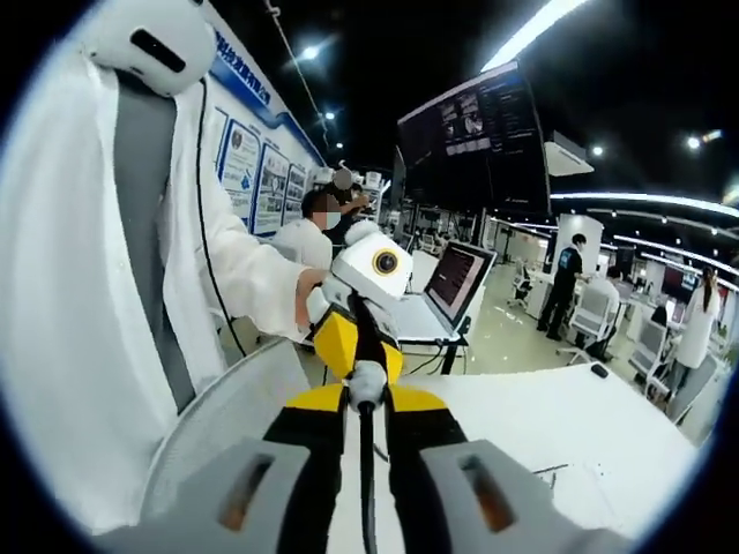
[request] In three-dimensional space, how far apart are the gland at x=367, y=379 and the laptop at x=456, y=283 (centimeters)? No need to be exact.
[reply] ~63cm
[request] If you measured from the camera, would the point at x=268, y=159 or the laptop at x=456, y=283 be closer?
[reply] the laptop at x=456, y=283
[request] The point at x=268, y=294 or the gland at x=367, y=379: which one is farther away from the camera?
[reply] the point at x=268, y=294
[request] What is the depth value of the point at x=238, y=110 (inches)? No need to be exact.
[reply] ~60in
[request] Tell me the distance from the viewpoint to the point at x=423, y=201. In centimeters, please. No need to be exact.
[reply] ~83cm
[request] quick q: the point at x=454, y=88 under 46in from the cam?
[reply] yes
